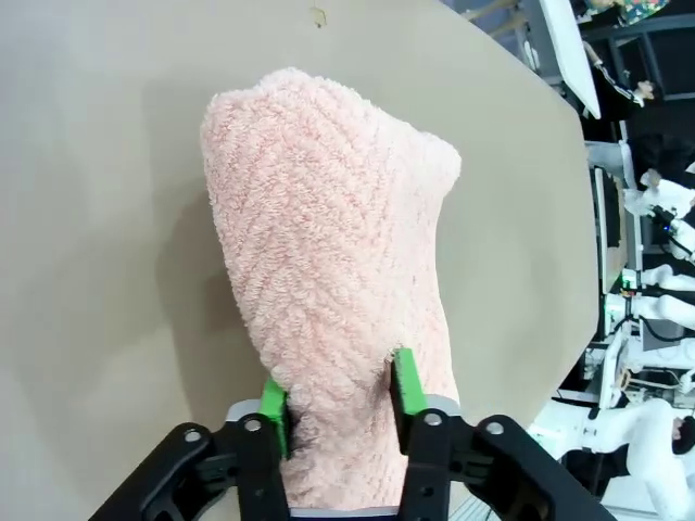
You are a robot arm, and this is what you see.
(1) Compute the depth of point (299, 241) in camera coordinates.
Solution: The depth is 4.7in.
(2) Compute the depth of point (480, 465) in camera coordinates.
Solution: The depth is 3.7in.
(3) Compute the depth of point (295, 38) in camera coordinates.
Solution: The depth is 9.5in.
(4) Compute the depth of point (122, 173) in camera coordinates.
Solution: The depth is 6.6in.
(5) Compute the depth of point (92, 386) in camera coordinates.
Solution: The depth is 6.2in.
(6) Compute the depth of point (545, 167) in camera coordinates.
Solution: The depth is 23.6in.
